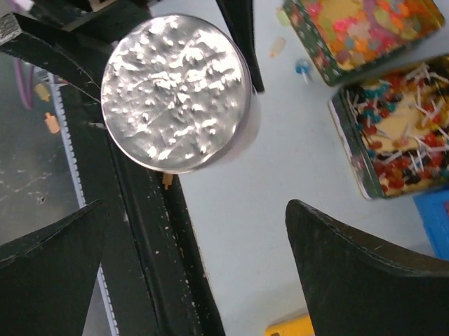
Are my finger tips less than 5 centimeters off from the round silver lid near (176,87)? No
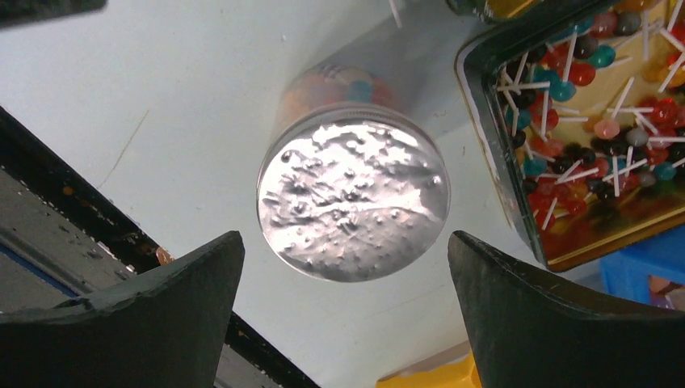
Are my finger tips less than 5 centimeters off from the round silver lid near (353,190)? Yes
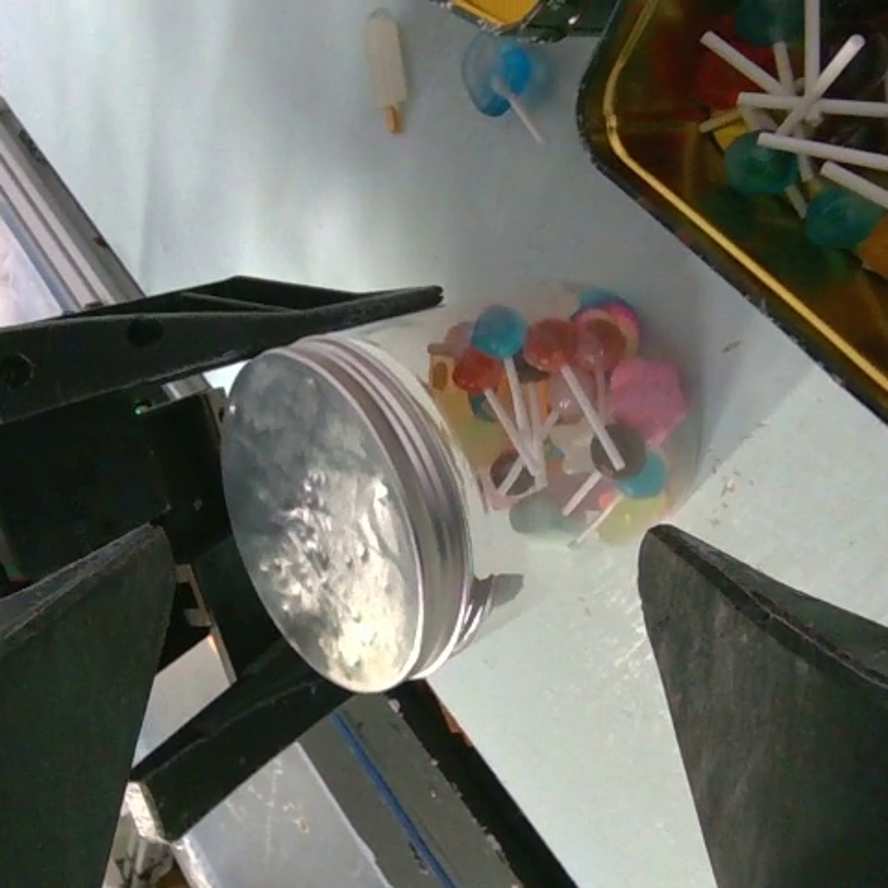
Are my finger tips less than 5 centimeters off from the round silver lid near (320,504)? Yes
